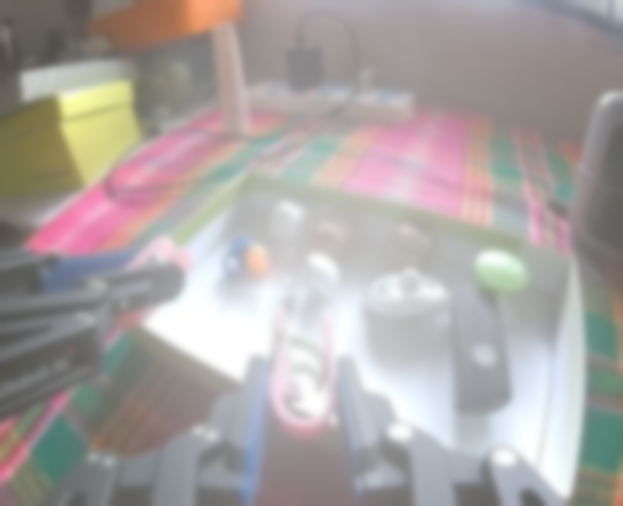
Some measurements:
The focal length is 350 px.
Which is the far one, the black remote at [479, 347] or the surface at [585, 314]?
the surface at [585, 314]
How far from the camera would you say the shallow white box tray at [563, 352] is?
14.4 cm
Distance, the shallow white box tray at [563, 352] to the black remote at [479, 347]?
5.7 cm
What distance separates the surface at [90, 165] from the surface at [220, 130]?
18.0 cm
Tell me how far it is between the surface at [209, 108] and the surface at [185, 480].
57.4 cm
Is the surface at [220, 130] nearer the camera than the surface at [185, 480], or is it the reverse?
the surface at [185, 480]
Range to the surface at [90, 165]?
36.5 cm
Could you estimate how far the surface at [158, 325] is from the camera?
19.5 cm
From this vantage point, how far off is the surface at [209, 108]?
52.9 cm
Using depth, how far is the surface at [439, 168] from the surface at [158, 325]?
27.7 cm
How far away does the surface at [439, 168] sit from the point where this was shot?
31.2 cm
